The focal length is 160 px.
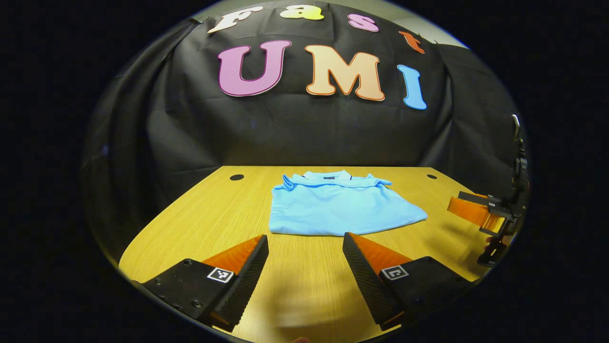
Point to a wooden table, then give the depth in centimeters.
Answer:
(200, 214), 29.1 centimeters

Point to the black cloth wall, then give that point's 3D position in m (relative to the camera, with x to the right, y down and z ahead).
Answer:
(295,133), at (-0.033, -0.185, 0.563)

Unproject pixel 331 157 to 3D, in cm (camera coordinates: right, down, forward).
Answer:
(11.2, -8.6, 60.8)

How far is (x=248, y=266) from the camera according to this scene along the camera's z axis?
81 millimetres

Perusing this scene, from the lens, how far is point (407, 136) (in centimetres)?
56.2

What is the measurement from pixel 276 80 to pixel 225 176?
0.453 m

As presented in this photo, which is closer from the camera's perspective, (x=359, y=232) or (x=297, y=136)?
(x=359, y=232)

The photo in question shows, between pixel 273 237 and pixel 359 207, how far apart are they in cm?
19.7

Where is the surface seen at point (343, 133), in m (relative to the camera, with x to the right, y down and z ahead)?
(0.157, -0.192, 0.564)

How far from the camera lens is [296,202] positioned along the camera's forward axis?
1.146 feet

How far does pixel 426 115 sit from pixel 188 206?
1017mm

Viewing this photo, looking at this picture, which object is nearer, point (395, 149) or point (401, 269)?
point (401, 269)

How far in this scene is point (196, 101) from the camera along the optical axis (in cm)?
45.4

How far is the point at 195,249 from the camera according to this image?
0.190 m

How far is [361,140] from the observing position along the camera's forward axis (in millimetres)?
576

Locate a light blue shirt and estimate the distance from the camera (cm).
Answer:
[340, 210], 31.5 cm

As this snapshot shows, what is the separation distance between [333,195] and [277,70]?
0.547 meters

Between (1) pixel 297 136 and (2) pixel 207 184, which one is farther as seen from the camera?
(1) pixel 297 136

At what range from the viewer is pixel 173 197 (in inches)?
22.70

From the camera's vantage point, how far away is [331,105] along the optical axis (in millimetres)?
515
